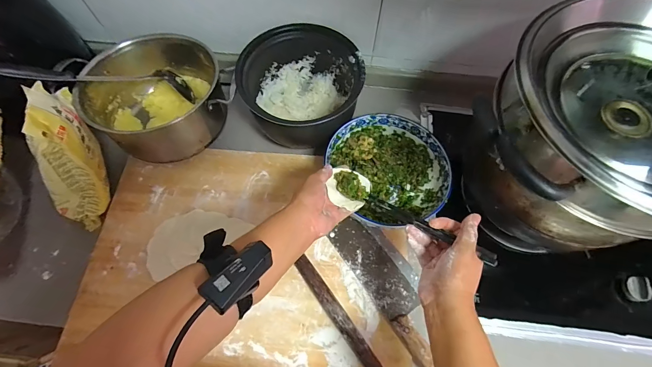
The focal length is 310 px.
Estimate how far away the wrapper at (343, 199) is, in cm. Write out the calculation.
Endpoints: (325, 183), (365, 202)
Actual size ≈ 6.8 cm
Size in the image = √((365 - 325)² + (202 - 183)²) = 44 px
Distance from the camera = focal length · actual size / size in the image = 310 · 6.8 / 44 = 47.9 cm
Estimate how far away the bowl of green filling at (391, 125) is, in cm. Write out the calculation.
Endpoints: (324, 162), (449, 162)
Actual size ≈ 23.8 cm
Size in the image = 449 - 324 = 125 px
Distance from the camera = focal length · actual size / size in the image = 310 · 23.8 / 125 = 59.0 cm
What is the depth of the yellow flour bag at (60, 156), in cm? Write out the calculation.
Endpoints: (37, 81), (98, 228)
Actual size ≈ 28.1 cm
Size in the image = √((98 - 37)² + (228 - 81)²) = 159 px
Distance from the camera = focal length · actual size / size in the image = 310 · 28.1 / 159 = 54.8 cm
